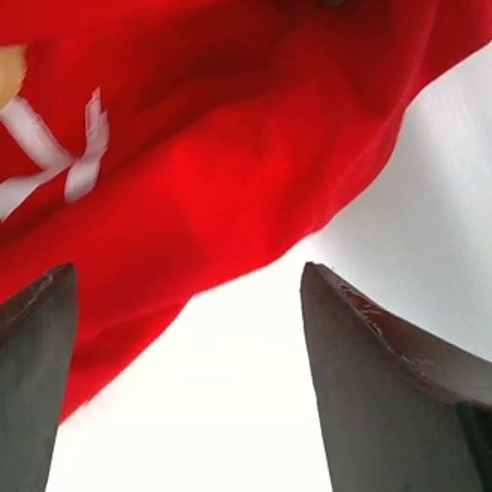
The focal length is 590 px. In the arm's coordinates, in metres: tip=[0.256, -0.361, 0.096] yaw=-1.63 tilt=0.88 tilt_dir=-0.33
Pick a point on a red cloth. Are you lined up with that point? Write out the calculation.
Red cloth: at (201, 114)
Going straight down, the gripper lands at: (145, 260)
Offset right in the image ≈ 0.021 m
Offset up in the image ≈ 0.049 m
Image right, in the arm's axes = (cos(yaw), sin(yaw)) = (cos(-1.63), sin(-1.63)) = (-0.059, -0.998)
Image up, in the arm's axes = (-sin(yaw), cos(yaw)) = (0.998, -0.059)
Move = offset right × image right + offset up × image up = 0.021 × (-0.059, -0.998) + 0.049 × (0.998, -0.059) = (0.048, -0.024) m
Goal = tip + move = (0.256, -0.361) + (0.048, -0.024) = (0.304, -0.385) m
Length of the move = √(0.048² + (-0.024)²) = 0.054 m
Lined up (within 0.02 m)? 0.054 ≥ 0.02, so no
